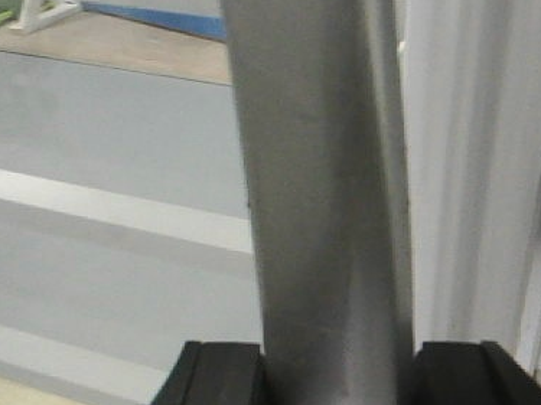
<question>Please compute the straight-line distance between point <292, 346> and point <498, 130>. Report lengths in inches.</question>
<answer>6.8 inches.</answer>
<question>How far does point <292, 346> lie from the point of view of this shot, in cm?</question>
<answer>10.2 centimetres.</answer>
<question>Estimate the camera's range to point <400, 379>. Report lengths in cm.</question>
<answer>10.1 centimetres.</answer>
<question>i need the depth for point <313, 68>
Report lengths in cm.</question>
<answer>8.4 centimetres.</answer>
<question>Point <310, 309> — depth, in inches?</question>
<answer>3.9 inches.</answer>
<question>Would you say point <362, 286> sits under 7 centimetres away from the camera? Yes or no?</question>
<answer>No.</answer>
